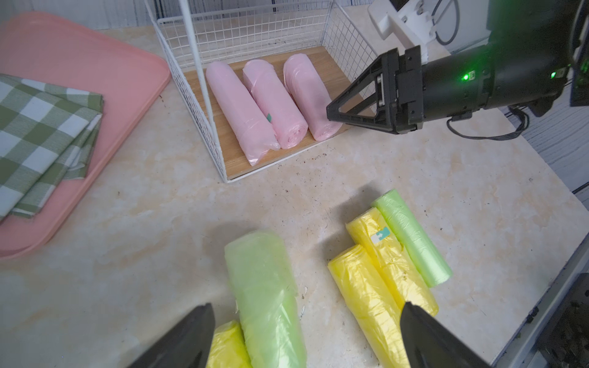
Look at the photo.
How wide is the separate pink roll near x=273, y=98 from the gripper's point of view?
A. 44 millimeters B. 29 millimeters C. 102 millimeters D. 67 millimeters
A
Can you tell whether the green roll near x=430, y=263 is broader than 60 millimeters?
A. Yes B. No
B
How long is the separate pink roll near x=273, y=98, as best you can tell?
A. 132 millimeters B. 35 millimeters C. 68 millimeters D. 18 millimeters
A
